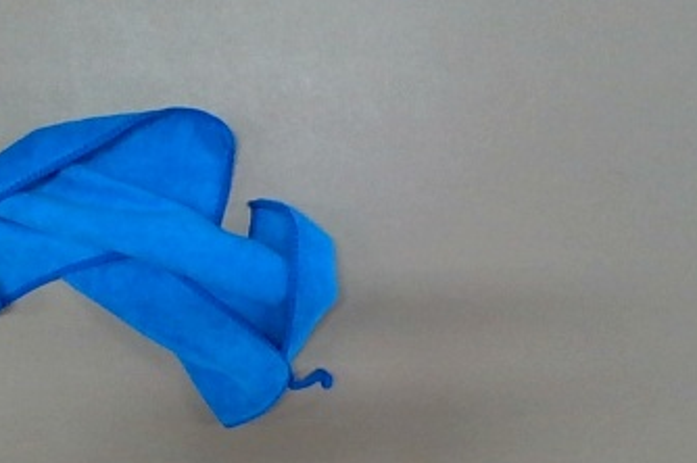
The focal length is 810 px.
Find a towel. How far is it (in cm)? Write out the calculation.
Position in the image: (107, 203)
Edge pixels: (120, 316), (213, 116)
Size in pixels = √((213 − 120)² + (316 − 116)²) = 221 px
True size ≈ 14.8 cm
Depth = focal length × true size ÷ size in pixels = 810 × 14.8 ÷ 221 = 54.2 cm
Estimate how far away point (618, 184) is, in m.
0.544
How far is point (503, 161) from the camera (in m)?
0.542
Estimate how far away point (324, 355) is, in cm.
56.0
